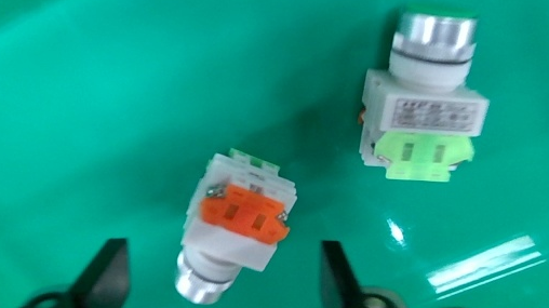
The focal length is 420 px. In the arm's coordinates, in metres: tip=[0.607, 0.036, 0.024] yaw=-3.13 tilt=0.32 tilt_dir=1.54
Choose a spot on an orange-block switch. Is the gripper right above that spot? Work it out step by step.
Orange-block switch: at (236, 218)
Where the gripper would land: (224, 257)
Gap right in the picture: about 0.005 m
Gap up in the picture: about 0.018 m
Picture right, in the arm's axes = (cos(yaw), sin(yaw)) = (cos(-3.13), sin(-3.13)) = (-1.000, -0.012)
Picture up, in the arm's axes = (-sin(yaw), cos(yaw)) = (0.012, -1.000)
Move = gap right * picture right + gap up * picture up = 0.005 * (-1.000, -0.012) + 0.018 * (0.012, -1.000) = (-0.005, -0.018) m
Goal = tip + move = (0.607, 0.036) + (-0.005, -0.018) = (0.602, 0.018) m
Distance to move = sqrt((-0.005)^2 + (-0.018)^2) = 0.019 m
Lined up (within 0.02 m)? 0.019 < 0.02, so yes
